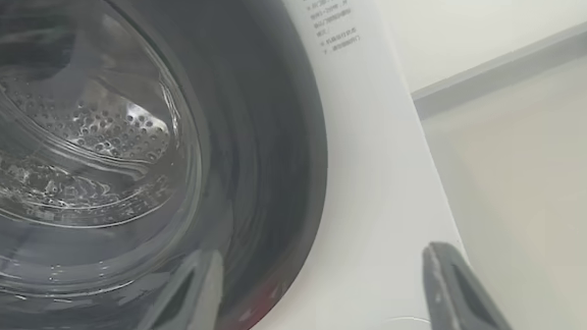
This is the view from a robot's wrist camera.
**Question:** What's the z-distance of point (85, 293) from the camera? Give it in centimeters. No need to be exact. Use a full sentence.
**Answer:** In this image, the depth of point (85, 293) is roughly 47 centimeters.

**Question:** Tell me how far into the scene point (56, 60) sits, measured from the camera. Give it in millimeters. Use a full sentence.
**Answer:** The camera sees point (56, 60) at a depth of 386 millimeters.

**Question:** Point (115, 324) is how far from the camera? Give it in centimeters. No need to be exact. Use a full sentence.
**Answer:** In this image, the depth of point (115, 324) is roughly 46 centimeters.

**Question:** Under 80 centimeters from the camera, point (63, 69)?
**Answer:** yes

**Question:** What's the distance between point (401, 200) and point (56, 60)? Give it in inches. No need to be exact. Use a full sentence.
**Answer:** Measured in 3D, the distance from point (401, 200) to point (56, 60) is 11 inches.

